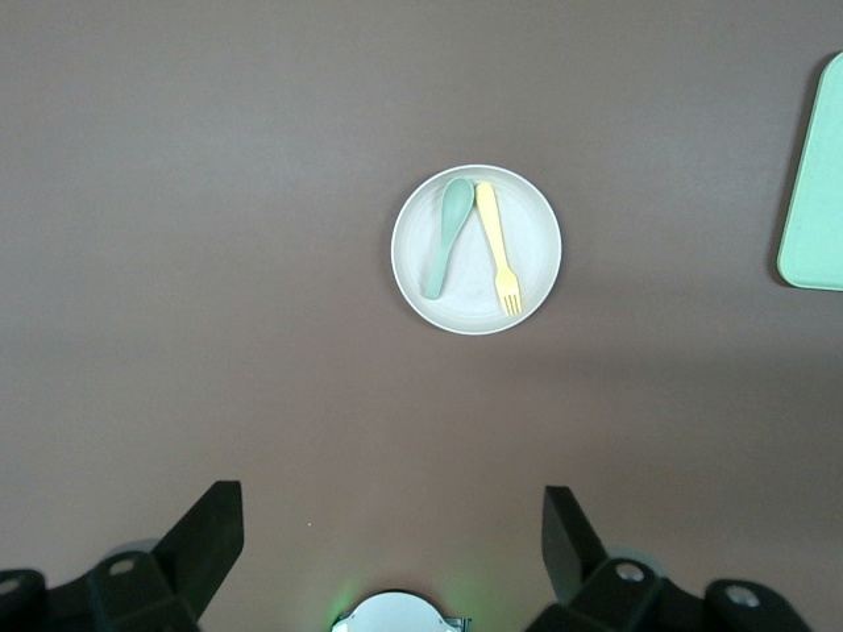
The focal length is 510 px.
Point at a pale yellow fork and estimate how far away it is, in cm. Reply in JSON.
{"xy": [499, 252], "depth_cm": 61.4}
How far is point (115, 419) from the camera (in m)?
0.682
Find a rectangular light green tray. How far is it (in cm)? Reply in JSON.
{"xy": [817, 184], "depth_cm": 59.2}
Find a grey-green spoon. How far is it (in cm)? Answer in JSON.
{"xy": [447, 237], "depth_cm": 60.9}
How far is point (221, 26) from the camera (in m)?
0.579
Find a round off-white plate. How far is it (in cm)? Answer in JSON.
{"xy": [468, 300], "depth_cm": 63.5}
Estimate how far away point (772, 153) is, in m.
0.589
